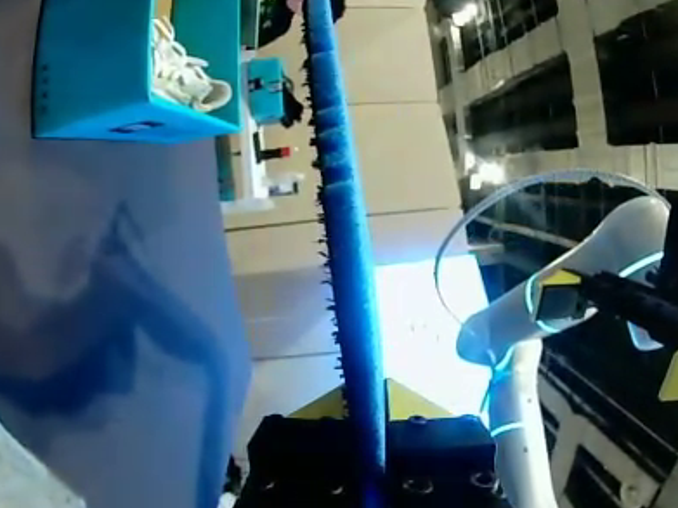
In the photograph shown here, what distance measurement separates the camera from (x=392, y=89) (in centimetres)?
231.3

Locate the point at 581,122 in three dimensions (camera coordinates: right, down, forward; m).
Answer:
(2.800, -1.533, 3.389)

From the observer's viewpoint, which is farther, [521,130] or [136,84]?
[521,130]

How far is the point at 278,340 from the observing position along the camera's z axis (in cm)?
221.4

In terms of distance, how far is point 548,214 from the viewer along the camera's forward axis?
14.067 ft

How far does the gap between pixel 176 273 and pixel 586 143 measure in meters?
4.383

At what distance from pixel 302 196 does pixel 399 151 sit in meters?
0.699

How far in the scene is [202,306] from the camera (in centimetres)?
71.6

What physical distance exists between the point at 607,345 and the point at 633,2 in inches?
157.38

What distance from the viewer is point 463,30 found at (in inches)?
201.10

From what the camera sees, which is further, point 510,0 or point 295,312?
point 510,0

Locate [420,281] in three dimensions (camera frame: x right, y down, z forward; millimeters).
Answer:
(422, 146, 1876)

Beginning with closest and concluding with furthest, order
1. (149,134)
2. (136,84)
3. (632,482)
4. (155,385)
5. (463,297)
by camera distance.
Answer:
(136,84) < (149,134) < (155,385) < (463,297) < (632,482)

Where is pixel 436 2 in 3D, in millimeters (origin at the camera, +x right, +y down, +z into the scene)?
(1531, -4219, 4943)

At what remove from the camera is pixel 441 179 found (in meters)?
2.299

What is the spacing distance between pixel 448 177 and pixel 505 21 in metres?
3.732

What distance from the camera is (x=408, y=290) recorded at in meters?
1.862

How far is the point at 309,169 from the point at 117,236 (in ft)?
6.141

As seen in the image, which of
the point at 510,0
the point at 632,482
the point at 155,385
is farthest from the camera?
the point at 510,0

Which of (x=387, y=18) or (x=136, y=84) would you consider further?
(x=387, y=18)

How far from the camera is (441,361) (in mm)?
1695

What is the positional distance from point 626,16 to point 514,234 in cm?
354.8

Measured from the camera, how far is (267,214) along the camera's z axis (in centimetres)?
221.3
